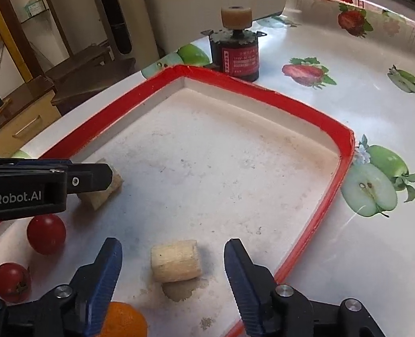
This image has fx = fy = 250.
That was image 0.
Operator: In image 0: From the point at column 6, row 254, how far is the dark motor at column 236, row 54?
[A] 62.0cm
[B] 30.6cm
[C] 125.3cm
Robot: [B] 30.6cm
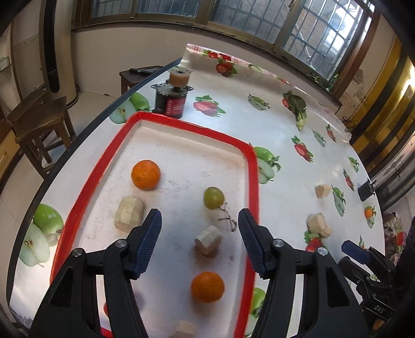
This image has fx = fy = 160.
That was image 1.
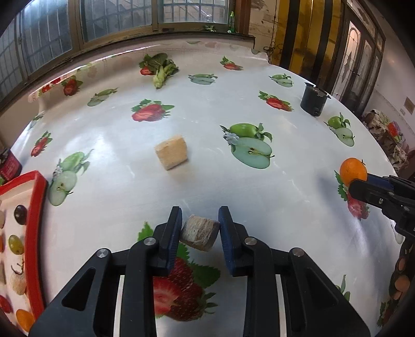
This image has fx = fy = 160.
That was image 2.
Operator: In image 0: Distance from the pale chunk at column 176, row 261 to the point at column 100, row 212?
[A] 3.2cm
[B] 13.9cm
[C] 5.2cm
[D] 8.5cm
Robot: [D] 8.5cm
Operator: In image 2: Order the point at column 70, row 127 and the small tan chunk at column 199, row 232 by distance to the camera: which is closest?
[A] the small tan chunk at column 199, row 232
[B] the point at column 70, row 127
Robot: [A] the small tan chunk at column 199, row 232
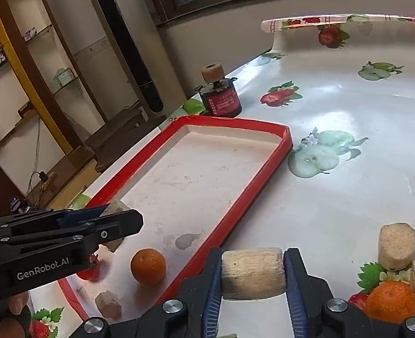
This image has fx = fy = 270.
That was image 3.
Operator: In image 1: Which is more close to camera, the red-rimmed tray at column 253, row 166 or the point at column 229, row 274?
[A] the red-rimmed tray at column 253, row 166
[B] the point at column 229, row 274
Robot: [B] the point at column 229, row 274
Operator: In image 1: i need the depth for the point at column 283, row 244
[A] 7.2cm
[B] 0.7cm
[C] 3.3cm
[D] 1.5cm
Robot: [A] 7.2cm
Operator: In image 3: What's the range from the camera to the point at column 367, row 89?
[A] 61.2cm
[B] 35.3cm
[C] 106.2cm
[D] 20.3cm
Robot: [B] 35.3cm
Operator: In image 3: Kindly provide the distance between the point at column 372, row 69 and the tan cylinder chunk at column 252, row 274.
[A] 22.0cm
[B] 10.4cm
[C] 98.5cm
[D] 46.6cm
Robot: [D] 46.6cm
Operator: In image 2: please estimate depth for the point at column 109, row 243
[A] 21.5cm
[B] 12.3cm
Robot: [B] 12.3cm
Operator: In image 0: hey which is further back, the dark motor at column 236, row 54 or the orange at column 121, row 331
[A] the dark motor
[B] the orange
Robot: [A] the dark motor
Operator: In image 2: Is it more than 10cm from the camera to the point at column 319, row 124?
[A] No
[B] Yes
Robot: [B] Yes
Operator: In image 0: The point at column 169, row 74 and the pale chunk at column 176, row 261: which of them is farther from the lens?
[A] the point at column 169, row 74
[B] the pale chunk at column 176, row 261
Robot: [A] the point at column 169, row 74
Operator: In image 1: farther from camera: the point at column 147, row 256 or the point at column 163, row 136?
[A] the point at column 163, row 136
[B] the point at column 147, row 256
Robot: [A] the point at column 163, row 136
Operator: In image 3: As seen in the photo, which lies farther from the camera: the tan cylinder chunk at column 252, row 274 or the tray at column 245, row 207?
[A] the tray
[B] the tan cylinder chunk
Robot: [A] the tray
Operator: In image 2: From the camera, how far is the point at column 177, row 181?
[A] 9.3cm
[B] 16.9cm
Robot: [B] 16.9cm
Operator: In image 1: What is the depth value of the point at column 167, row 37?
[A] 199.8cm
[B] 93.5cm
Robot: [B] 93.5cm
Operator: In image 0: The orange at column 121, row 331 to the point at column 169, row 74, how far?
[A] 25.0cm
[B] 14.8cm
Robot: [A] 25.0cm
